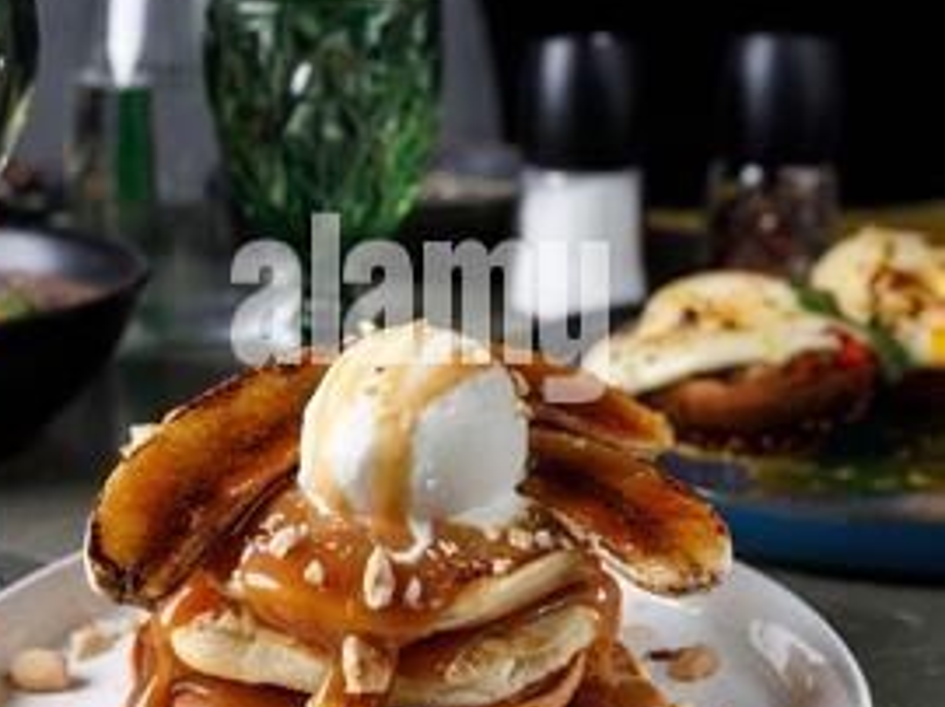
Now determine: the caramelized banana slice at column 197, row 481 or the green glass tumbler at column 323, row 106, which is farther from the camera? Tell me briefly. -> Looks like the green glass tumbler.
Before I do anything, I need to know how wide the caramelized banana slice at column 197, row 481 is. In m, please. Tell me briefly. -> Approximately 0.029 meters.
